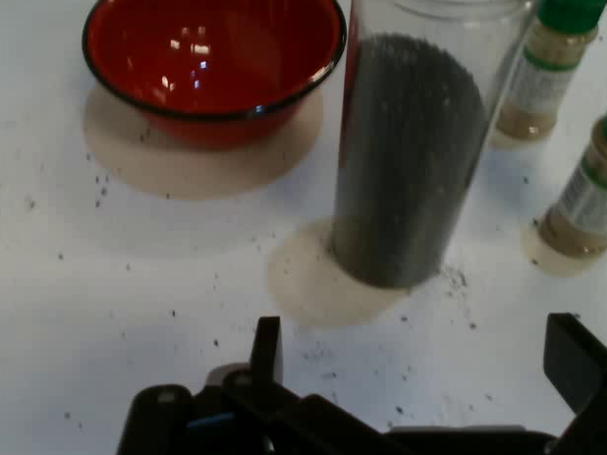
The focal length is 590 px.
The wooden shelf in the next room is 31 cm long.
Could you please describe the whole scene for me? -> A shiny red bowl with a dark rim sits beside a clear container filled with dark grains on a white surface. Two small bottles, at least one with a green cap, are at the right, and dark specks are scattered around. Black gripper parts are visible along the bottom edge.
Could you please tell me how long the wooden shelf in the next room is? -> The wooden shelf in the next room is 31 cm long.
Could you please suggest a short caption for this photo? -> Red bowl and jars on a white surface
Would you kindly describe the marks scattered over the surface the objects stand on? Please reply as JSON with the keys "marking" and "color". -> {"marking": "scattered specks", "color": "dark"}
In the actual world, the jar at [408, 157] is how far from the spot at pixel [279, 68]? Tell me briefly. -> Roughly 0.193 metres in a straight line.
